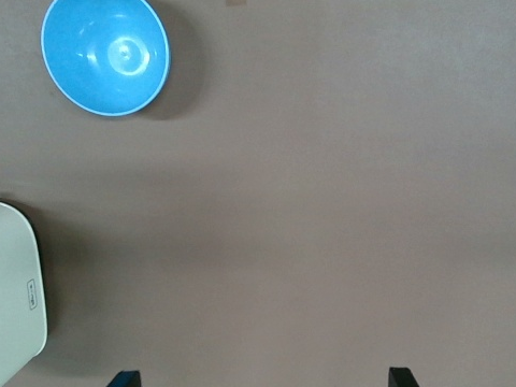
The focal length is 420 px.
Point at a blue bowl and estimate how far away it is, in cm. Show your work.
Pixel: (104, 42)
Opposite edges: (50, 75), (159, 20)
Span in the image = √((159 − 50)² + (75 − 20)²) = 122 px
True span ≈ 13.5 cm
Distance from the camera = focal length × true span ÷ span in the image = 420 × 13.5 ÷ 122 = 46.5 cm
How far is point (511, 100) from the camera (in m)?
0.503
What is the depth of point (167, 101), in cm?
51.2
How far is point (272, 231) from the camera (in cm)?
55.9
